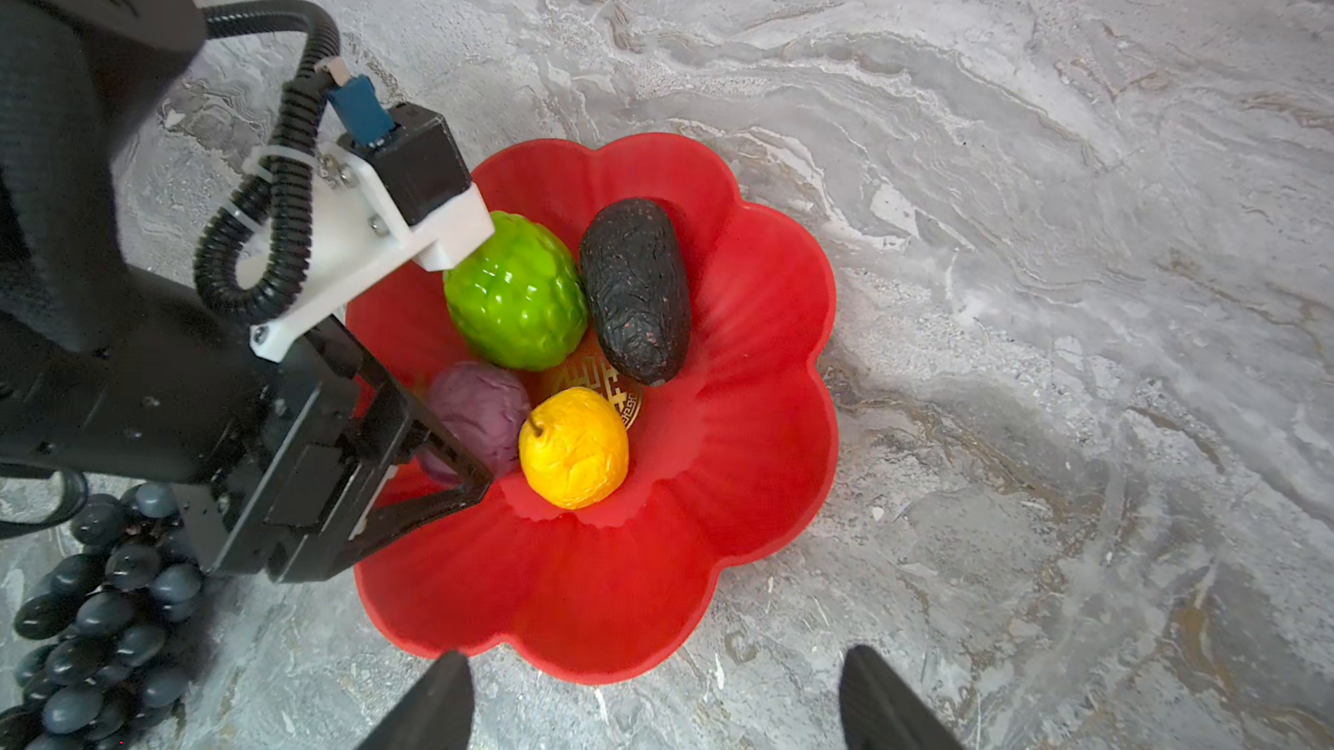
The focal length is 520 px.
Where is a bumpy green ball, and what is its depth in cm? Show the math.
Pixel: (514, 296)
Endpoints: (477, 353), (562, 243)
Size in pixels = √((562 - 477)² + (353 - 243)²) = 139 px
Physical size ≈ 6.4 cm
Distance from the camera = focal length · physical size / size in pixels = 520 · 6.4 / 139 = 23.9 cm
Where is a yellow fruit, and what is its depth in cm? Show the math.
Pixel: (576, 457)
Endpoints: (548, 398), (599, 500)
Size in pixels = √((599 - 548)² + (500 - 398)²) = 114 px
Physical size ≈ 4.9 cm
Distance from the camera = focal length · physical size / size in pixels = 520 · 4.9 / 114 = 22.4 cm
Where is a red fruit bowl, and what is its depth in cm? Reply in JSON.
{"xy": [591, 588], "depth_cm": 22.8}
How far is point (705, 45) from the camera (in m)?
0.367
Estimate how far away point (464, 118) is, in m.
0.384
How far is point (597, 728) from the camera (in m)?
0.230
